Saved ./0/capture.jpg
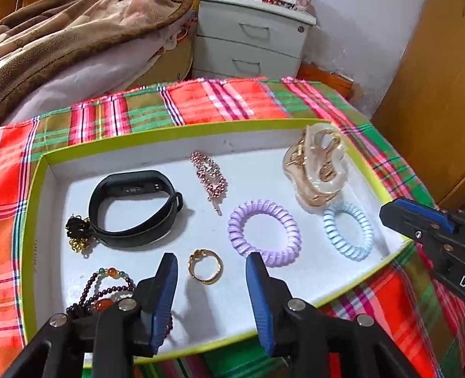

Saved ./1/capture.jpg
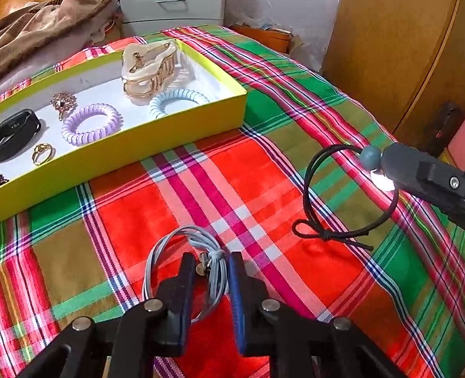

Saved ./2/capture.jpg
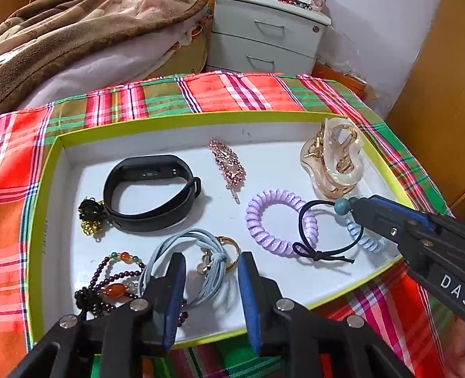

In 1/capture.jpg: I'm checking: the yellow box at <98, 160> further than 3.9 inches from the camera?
Yep.
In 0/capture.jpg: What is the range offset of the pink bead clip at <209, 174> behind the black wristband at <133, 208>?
Just about 1.2 inches.
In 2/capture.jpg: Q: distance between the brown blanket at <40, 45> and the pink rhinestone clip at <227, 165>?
Around 17.8 inches.
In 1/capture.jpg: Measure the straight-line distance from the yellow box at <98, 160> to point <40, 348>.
Around 5.0 inches, point to point.
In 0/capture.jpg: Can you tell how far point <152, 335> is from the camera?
Close to 2.5 inches.
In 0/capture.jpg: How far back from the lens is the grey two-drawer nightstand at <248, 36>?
Roughly 27.4 inches.
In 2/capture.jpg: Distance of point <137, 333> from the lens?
Around 2.4 inches.
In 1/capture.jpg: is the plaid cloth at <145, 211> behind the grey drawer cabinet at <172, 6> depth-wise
Nope.
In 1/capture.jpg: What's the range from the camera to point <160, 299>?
The camera is 3.1 inches from point <160, 299>.
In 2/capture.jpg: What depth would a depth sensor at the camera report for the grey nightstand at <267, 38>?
Approximately 27.3 inches.
